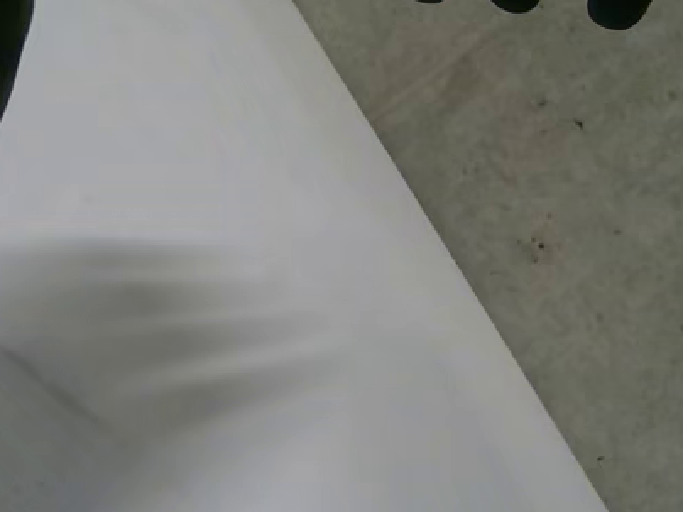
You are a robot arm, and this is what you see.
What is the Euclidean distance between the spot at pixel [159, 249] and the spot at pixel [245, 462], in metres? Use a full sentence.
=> The distance of the spot at pixel [159, 249] from the spot at pixel [245, 462] is about 0.096 metres.
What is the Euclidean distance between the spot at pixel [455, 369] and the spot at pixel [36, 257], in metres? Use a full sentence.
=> The distance of the spot at pixel [455, 369] from the spot at pixel [36, 257] is about 0.334 metres.
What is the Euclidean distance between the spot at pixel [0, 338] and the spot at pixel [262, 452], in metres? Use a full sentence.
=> The distance of the spot at pixel [0, 338] from the spot at pixel [262, 452] is about 0.111 metres.
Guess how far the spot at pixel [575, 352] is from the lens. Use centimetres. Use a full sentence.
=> The spot at pixel [575, 352] has a depth from the camera of 61.8 centimetres.
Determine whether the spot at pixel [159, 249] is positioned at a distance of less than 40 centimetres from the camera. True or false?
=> true
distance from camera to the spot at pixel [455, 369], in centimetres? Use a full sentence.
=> The spot at pixel [455, 369] lies at roughly 48.8 centimetres from the camera.
